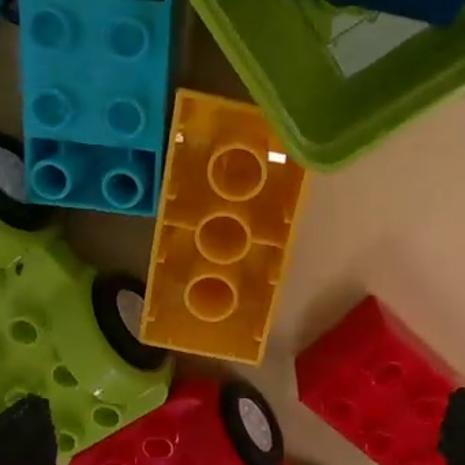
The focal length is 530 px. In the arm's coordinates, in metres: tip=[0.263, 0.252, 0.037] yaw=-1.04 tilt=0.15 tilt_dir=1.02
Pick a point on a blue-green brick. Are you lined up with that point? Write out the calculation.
Blue-green brick: at (94, 60)
Going straight down, the gripper lands at: (260, 313)
Error right in the image: about -0.035 m
Error up in the image: about 0.061 m
Image right, in the arm's axes = (cos(yaw), sin(yaw)) = (cos(-1.04), sin(-1.04)) = (0.506, -0.862)
Image up, in the arm's axes = (-sin(yaw), cos(yaw)) = (0.862, 0.506)
Move = error right * image right + error up * image up = -0.035 * (0.506, -0.862) + 0.061 * (0.862, 0.506) = (0.035, 0.061) m
Goal = tip + move = (0.263, 0.252) + (0.035, 0.061) = (0.298, 0.313) m
Length of the move = sqrt(0.035^2 + 0.061^2) = 0.070 m
Lined up (within 0.02 m)? 0.070 >= 0.02, so no
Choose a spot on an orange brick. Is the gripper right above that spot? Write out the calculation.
Orange brick: at (222, 228)
Going straight down, the gripper lands at: (260, 313)
Error right in the image: about -0.010 m
Error up in the image: about 0.021 m
Image right, in the arm's axes = (cos(yaw), sin(yaw)) = (cos(-1.04), sin(-1.04)) = (0.506, -0.862)
Image up, in the arm's axes = (-sin(yaw), cos(yaw)) = (0.862, 0.506)
Move = error right * image right + error up * image up = -0.010 * (0.506, -0.862) + 0.021 * (0.862, 0.506) = (0.013, 0.019) m
Goal = tip + move = (0.263, 0.252) + (0.013, 0.019) = (0.276, 0.271) m
Length of the move = sqrt(0.013^2 + 0.019^2) = 0.023 m
Lined up (within 0.02 m)? 0.023 >= 0.02, so no
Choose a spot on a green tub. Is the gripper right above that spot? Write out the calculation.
Green tub: at (330, 128)
Going straight down, the gripper lands at: (260, 313)
Error right in the image: about 0.014 m
Error up in the image: about 0.048 m
Image right, in the arm's axes = (cos(yaw), sin(yaw)) = (cos(-1.04), sin(-1.04)) = (0.506, -0.862)
Image up, in the arm's axes = (-sin(yaw), cos(yaw)) = (0.862, 0.506)
Move = error right * image right + error up * image up = 0.014 * (0.506, -0.862) + 0.048 * (0.862, 0.506) = (0.048, 0.012) m
Goal = tip + move = (0.263, 0.252) + (0.048, 0.012) = (0.311, 0.264) m
Length of the move = sqrt(0.048^2 + 0.012^2) = 0.049 m
Lined up (within 0.02 m)? 0.049 >= 0.02, so no
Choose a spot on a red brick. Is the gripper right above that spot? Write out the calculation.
Red brick: at (379, 398)
Going straight down, the gripper lands at: (260, 313)
Error right in the image: about 0.033 m
Error up in the image: about -0.030 m
Image right, in the arm's axes = (cos(yaw), sin(yaw)) = (cos(-1.04), sin(-1.04)) = (0.506, -0.862)
Image up, in the arm's axes = (-sin(yaw), cos(yaw)) = (0.862, 0.506)
Move = error right * image right + error up * image up = 0.033 * (0.506, -0.862) + (-0.030) * (0.862, 0.506) = (-0.009, -0.044) m
Goal = tip + move = (0.263, 0.252) + (-0.009, -0.044) = (0.254, 0.208) m
Length of the move = sqrt((-0.009)^2 + (-0.044)^2) = 0.045 m
Lined up (within 0.02 m)? 0.045 >= 0.02, so no
